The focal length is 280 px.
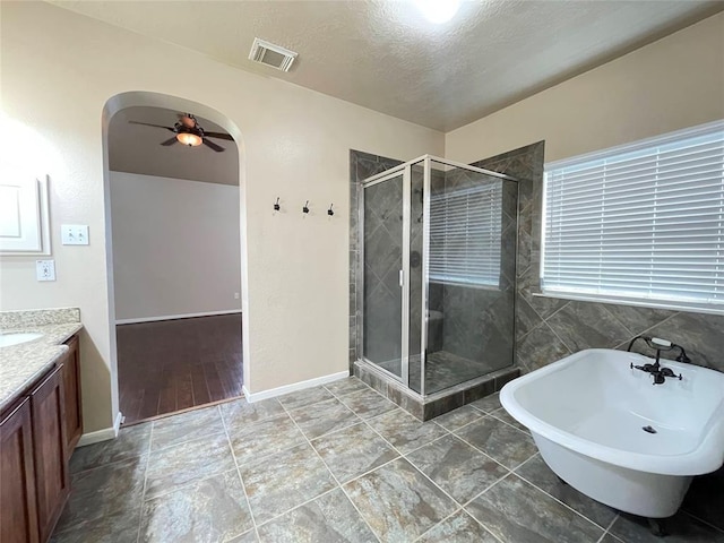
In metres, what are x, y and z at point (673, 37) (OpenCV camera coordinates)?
(2.09, -1.56, 1.89)

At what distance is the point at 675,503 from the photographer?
122 cm

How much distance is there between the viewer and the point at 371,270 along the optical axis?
9.69 ft

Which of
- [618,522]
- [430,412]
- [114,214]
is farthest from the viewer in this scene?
[114,214]

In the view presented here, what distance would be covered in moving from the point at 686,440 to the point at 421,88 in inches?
122

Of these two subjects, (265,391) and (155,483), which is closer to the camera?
(155,483)

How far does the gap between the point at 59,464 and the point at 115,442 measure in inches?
28.8

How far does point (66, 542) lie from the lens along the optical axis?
125 centimetres

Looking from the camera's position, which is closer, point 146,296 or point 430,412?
point 430,412

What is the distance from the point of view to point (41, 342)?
1.41 m

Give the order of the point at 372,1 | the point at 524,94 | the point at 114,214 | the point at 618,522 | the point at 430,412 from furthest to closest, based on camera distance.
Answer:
the point at 114,214
the point at 524,94
the point at 430,412
the point at 372,1
the point at 618,522

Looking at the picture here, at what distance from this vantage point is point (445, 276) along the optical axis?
2.80 metres

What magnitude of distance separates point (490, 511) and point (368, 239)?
224 centimetres

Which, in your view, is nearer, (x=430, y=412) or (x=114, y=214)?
(x=430, y=412)

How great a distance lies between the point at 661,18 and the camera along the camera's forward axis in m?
1.78

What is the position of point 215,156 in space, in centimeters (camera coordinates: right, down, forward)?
(-246, -193, 475)

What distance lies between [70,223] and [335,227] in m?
1.88

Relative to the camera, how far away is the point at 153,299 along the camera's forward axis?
224 inches

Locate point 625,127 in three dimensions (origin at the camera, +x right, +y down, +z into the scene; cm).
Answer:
(197, -108, 212)

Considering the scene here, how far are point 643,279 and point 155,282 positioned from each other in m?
7.21

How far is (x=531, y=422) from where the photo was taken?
132 cm

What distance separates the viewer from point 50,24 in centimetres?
172

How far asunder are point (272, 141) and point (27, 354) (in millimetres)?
2032
